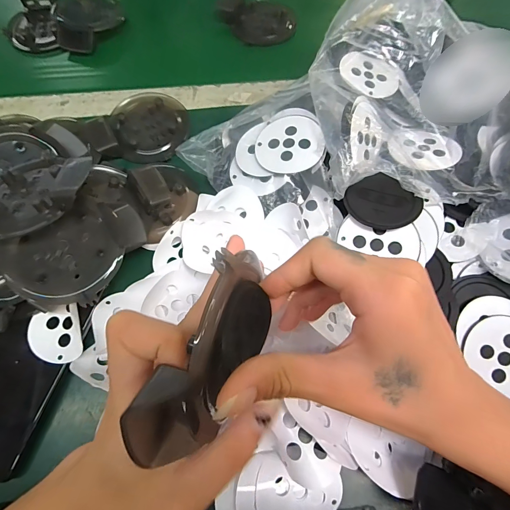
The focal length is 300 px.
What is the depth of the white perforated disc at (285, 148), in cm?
27.2
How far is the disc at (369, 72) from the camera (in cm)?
30.0
